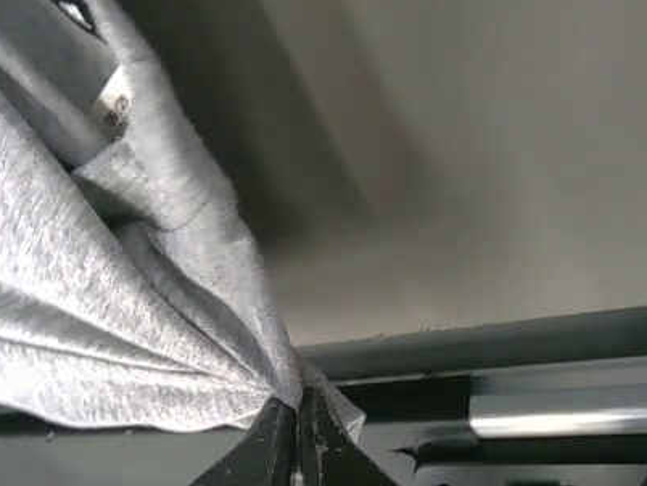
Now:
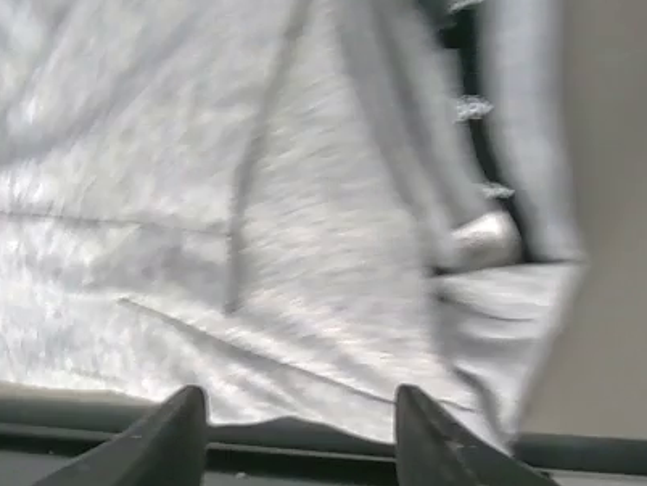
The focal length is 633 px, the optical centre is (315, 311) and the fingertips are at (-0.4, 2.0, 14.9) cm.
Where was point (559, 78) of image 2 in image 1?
out of view
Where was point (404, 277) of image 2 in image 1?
[34, 191]
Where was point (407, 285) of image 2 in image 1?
[42, 198]
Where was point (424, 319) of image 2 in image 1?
[88, 234]
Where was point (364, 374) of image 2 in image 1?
[102, 337]
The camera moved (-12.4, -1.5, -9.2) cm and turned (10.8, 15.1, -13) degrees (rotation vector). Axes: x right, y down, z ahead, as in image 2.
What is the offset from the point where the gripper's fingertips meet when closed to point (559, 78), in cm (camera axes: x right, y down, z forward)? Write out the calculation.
Match in image 1: out of view, so can't triangulate
Depth: about 18.7 cm
Right of the camera = (x - centre x) * depth / focal length = (559 - 315) * 18.7 / 633 = 7.2 cm
Down from the camera = (y - centre y) * depth / focal length = (78 - 311) * 18.7 / 633 = -6.9 cm
From the fingertips = (right, down, depth) - fingertips = (7.2, -6.9, 18.7) - (-0.4, 2.0, 14.9) = (7.6, -8.9, 3.8) cm
Is that point where the fingertips would close? no
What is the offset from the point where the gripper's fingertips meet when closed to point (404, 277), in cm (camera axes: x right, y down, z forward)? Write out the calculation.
Match in image 1: (34, 191)
Lens distortion: small
Corrected for the turn = (34, 191) rotated by (-10.8, -15.1, 13) degrees = (-156, 213)
Disparity in x = -156 - 404 = -560 px
Pixels from centre = -156 - 315 = -471 px
Depth = (focal length * move right - pixels from centre * move ahead) / disparity = (633 * (-12.4) - (-471) * (-9.2)) / (-560) = (-7849.2 - 4333.2) / (-560) = -12182.4 / (-560) = 21.8 cm
Right of the camera = (x - centre x) * depth / focal length = (404 - 315) * 21.8 / 633 = 3.1 cm
Down from the camera = (y - centre y) * depth / focal length = (277 - 311) * 21.8 / 633 = -1.2 cm
From the fingertips = (right, down, depth) - fingertips = (3.1, -1.2, 21.8) - (-0.4, 2.0, 14.9) = (3.5, -3.2, 6.9) cm
Is that point where the fingertips would close? no
